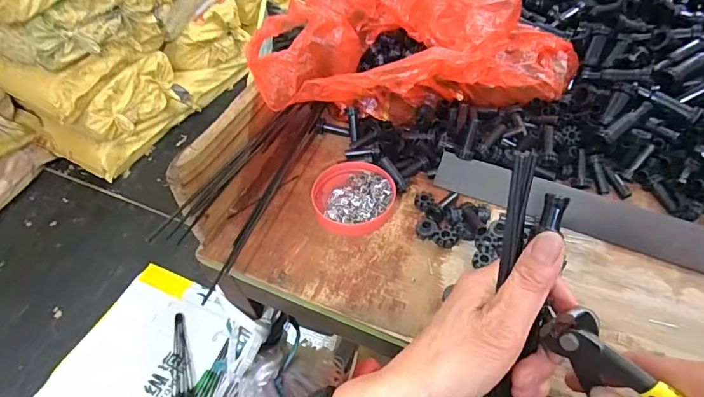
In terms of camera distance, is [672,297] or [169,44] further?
[169,44]

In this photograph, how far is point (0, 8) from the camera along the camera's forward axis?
3.338 ft

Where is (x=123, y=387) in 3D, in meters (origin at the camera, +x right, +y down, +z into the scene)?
(-0.582, 0.482, 1.117)

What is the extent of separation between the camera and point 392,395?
0.231 m

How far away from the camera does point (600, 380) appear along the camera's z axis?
237 millimetres

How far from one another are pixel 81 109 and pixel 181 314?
70.2cm

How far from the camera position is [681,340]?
13.01 inches

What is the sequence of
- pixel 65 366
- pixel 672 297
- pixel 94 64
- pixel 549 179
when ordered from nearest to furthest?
pixel 672 297, pixel 549 179, pixel 65 366, pixel 94 64

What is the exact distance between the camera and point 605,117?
0.436 metres

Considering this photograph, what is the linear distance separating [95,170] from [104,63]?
353 millimetres

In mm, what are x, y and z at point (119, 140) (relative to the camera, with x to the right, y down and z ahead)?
(-793, -198, 1491)

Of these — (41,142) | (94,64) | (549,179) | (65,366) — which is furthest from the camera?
(41,142)

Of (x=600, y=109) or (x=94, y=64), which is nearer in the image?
(x=600, y=109)

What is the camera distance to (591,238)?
39.1 cm

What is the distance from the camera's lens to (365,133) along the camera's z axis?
19.15 inches

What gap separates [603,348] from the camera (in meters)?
0.225

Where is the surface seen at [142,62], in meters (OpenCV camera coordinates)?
(-0.694, -0.450, 1.453)

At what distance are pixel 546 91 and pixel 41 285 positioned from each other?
1.503 meters

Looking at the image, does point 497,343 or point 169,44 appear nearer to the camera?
point 497,343

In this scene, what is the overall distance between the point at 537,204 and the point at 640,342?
13.5 cm

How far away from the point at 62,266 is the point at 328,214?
4.328ft

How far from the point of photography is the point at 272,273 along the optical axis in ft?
1.280

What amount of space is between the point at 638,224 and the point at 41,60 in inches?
55.79
